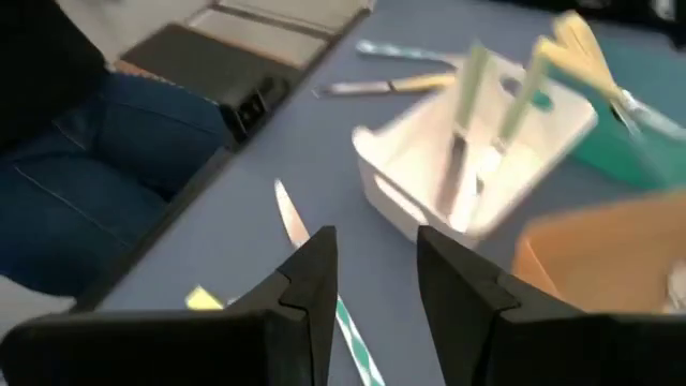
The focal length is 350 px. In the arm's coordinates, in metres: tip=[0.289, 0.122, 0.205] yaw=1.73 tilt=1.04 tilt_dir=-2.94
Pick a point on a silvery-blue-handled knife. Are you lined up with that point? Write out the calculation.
Silvery-blue-handled knife: at (295, 219)
Where the gripper would land, going straight down: (372, 378)
Error right in the image ≈ -0.070 m
Error up in the image ≈ 0.145 m
Image right, in the arm's axes = (cos(yaw), sin(yaw)) = (cos(1.73), sin(1.73)) = (-0.159, 0.987)
Image up, in the arm's axes = (-sin(yaw), cos(yaw)) = (-0.987, -0.159)
Move = error right * image right + error up * image up = -0.070 * (-0.159, 0.987) + 0.145 * (-0.987, -0.159) = (-0.132, -0.092) m
New position = tip + move = (0.289, 0.122) + (-0.132, -0.092) = (0.157, 0.030) m
Length of the move = sqrt((-0.132)^2 + (-0.092)^2) = 0.161 m
Lined up (within 0.02 m)? 0.161 >= 0.02, so no
